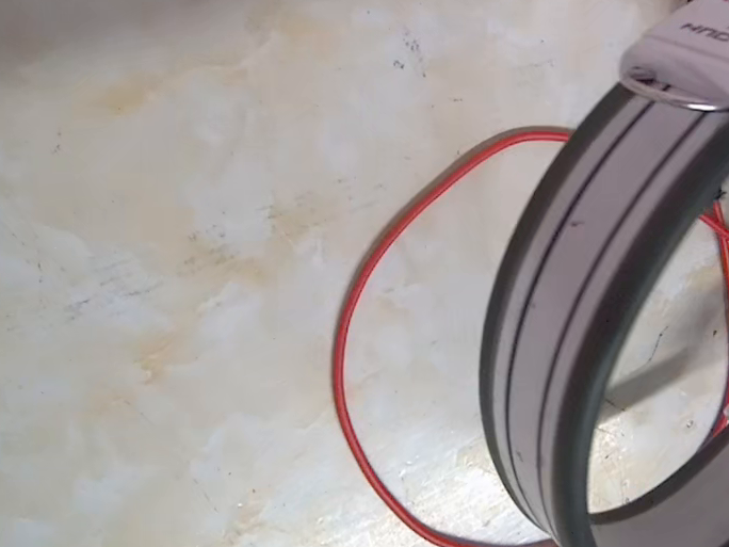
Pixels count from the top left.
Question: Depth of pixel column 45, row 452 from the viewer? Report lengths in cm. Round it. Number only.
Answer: 23

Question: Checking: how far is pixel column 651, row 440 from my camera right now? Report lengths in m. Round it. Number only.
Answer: 0.27

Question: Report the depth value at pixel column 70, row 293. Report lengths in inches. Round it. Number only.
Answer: 9

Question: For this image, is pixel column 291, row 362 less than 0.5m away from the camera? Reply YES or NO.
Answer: YES

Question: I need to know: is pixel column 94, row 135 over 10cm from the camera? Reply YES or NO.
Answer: YES

